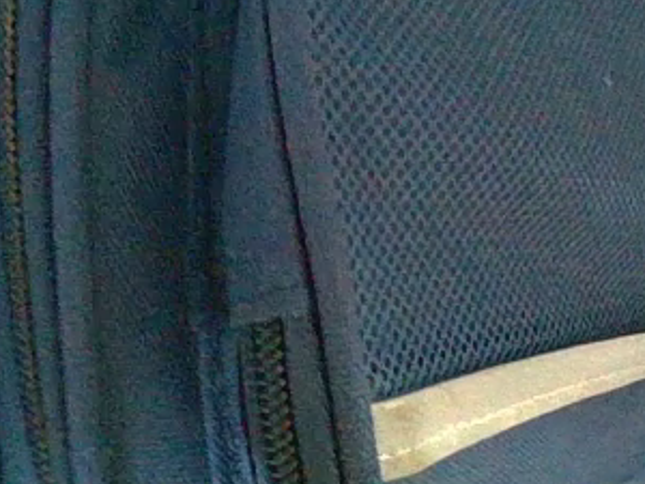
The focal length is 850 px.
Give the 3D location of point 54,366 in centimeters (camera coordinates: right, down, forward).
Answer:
(-4.3, 2.0, 13.8)

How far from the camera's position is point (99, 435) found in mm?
139

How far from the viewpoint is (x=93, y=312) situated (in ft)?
0.45

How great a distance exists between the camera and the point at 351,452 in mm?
131

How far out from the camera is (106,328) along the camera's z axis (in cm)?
13.8

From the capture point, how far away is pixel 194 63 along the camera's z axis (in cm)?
14.8

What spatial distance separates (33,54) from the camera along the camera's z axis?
136 mm

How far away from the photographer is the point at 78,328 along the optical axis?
137 mm

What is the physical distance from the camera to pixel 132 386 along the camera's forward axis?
140mm

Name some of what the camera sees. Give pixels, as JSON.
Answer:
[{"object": "student bag", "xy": [497, 138]}]
